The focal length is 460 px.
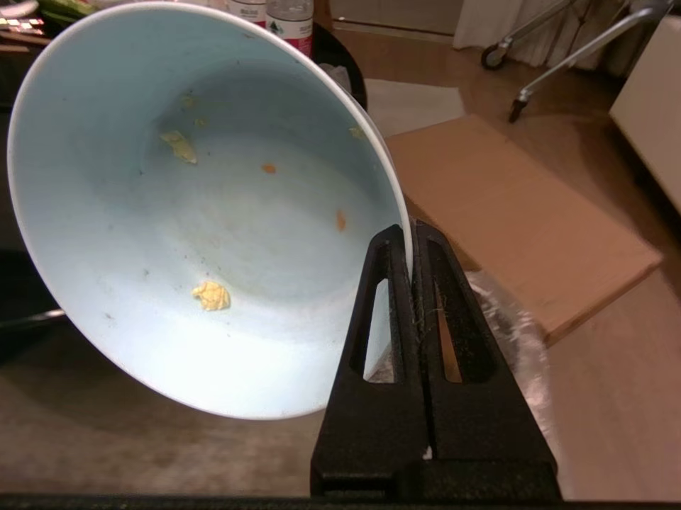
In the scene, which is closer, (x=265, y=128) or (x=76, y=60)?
(x=76, y=60)

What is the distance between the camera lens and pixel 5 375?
2.687ft

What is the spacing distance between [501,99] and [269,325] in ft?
5.507

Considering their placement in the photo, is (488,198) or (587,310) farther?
(488,198)

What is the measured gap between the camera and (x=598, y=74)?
190.2 cm

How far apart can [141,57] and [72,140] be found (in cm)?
4.0

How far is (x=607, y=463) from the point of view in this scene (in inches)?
31.77

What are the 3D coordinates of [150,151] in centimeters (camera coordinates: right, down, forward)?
(-7.6, -4.2, 18.7)

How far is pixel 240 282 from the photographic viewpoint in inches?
8.35

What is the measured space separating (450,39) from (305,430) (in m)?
1.781

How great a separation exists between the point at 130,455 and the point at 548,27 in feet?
6.467

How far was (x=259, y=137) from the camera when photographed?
0.187 meters

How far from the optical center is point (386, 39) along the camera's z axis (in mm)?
1881

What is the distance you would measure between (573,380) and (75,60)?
39.92 inches

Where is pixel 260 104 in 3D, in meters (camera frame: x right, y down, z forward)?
(-0.031, -0.057, 0.176)

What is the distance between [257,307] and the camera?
21.0 centimetres

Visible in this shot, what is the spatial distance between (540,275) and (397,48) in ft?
4.083

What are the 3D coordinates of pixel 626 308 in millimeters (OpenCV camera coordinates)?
(697, 131, 1062)

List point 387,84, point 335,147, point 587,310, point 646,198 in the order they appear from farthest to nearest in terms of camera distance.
point 387,84 → point 646,198 → point 587,310 → point 335,147

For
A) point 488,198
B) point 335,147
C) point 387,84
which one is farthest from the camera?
point 387,84

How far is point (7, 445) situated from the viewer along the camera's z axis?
2.439ft

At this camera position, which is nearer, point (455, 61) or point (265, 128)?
point (265, 128)

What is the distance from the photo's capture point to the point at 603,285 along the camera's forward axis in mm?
995
